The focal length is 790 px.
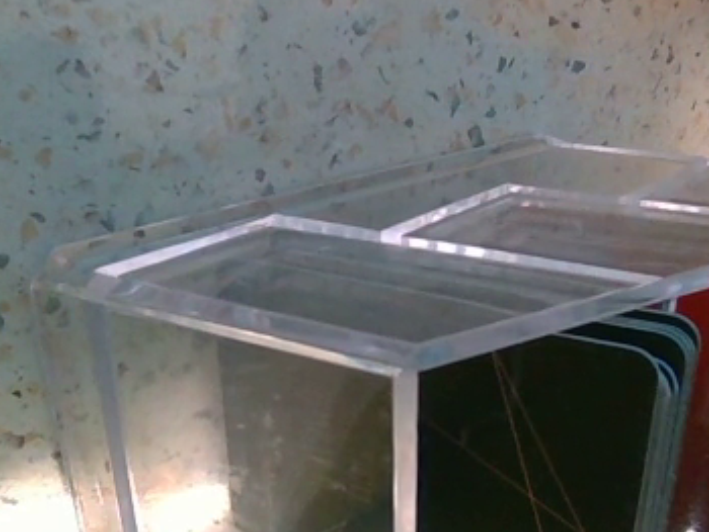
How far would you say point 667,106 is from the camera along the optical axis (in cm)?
17.3

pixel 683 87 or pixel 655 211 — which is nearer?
pixel 655 211

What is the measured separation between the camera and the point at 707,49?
7.00 inches

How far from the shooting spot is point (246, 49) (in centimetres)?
10.4

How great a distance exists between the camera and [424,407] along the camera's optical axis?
0.091 meters

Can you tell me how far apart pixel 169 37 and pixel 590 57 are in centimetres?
8.6

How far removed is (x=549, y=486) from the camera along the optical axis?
8.7 cm

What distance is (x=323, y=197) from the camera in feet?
0.388

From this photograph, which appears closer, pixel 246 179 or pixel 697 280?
pixel 697 280

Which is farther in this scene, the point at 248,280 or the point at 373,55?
the point at 373,55

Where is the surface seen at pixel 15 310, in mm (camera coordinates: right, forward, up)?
(-41, 91, -5)

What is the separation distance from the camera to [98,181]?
0.095 meters

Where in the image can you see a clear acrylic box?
[262,316]

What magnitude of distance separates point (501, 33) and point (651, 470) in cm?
7.9

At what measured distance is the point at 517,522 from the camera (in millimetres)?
90

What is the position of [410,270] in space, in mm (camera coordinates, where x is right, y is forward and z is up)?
(6, 95, -1)

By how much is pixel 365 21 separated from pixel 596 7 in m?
0.055

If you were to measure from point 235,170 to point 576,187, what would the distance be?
55mm
